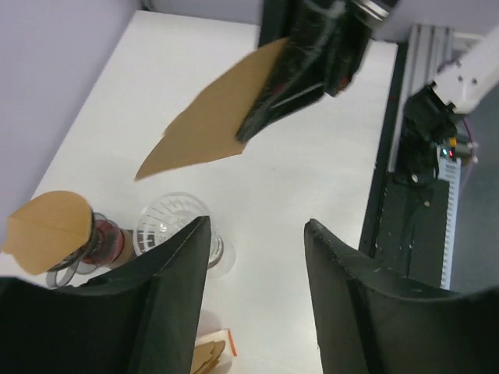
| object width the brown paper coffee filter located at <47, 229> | 11.1 centimeters |
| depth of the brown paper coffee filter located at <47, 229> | 39.2 centimeters |
